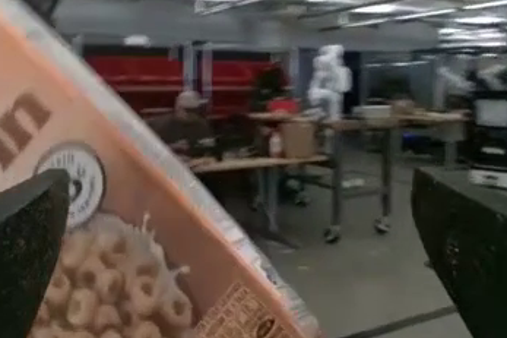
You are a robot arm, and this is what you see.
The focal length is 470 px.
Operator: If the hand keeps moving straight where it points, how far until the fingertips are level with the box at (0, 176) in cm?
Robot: Approximately 12.9 centimeters.
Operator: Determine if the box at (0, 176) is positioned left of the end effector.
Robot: Yes.
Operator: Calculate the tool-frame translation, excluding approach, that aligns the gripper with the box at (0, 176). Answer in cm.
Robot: 11.5 centimeters left, 7.0 centimeters down.
